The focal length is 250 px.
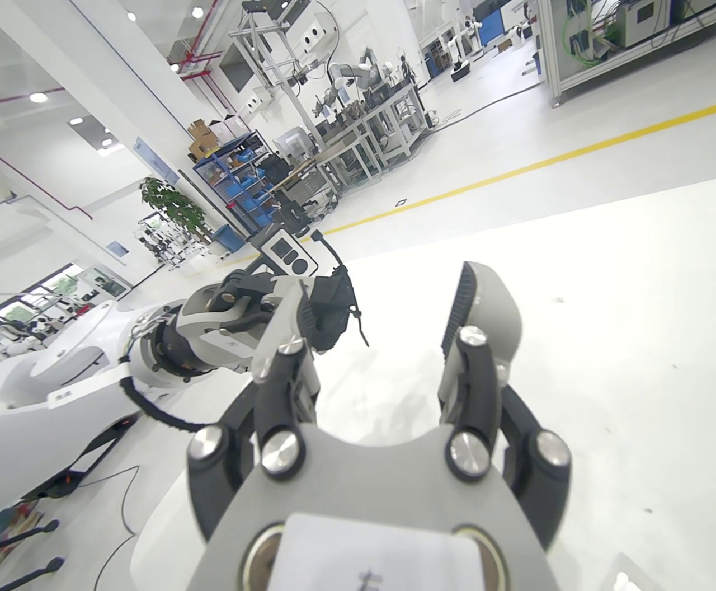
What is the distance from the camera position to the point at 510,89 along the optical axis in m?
3.46

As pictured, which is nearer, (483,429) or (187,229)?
(483,429)

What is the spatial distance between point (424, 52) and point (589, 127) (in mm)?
4380

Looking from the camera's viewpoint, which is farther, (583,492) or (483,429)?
(583,492)

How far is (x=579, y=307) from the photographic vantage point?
0.28 m

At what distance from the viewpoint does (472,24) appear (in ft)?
14.97

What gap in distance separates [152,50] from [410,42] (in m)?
4.12

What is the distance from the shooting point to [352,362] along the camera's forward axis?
0.39 m

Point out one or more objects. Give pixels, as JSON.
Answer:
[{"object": "thin black plastic zip tie", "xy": [358, 330]}]

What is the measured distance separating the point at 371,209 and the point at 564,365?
2852 mm

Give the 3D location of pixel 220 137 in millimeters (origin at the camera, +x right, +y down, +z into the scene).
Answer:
(-2561, -2223, 4007)

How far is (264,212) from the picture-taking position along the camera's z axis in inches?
172.38

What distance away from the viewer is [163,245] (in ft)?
17.11

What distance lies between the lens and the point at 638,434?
0.19 metres

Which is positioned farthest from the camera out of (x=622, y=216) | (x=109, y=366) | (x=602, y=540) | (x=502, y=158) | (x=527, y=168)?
(x=502, y=158)

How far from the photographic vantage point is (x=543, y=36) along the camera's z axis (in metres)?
2.17

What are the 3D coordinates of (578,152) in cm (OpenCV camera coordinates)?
(134.6, -83.8, 169.0)

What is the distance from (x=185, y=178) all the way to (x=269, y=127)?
212.0cm
